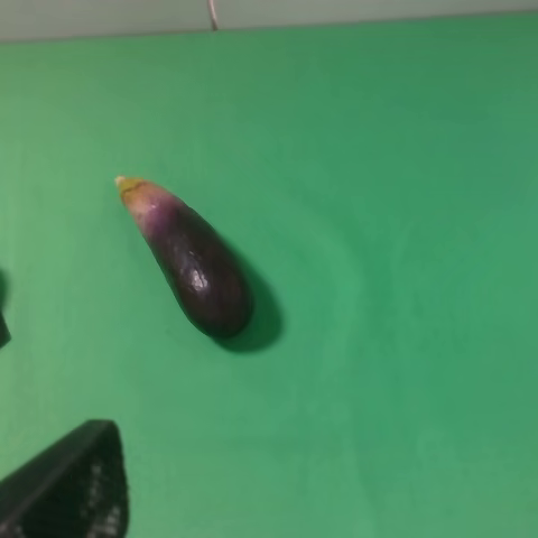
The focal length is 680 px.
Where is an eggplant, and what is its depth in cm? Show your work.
Pixel: (191, 260)
Opposite edges: (160, 265), (216, 234)
Size in the image = √((216 − 160)² + (265 − 234)²) = 64 px
Real size ≈ 3.9 cm
Distance = focal length × real size ÷ size in the image = 680 × 3.9 ÷ 64 = 41.4 cm
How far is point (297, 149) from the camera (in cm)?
54.1
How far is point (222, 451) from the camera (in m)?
0.382
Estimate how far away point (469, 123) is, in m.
0.564
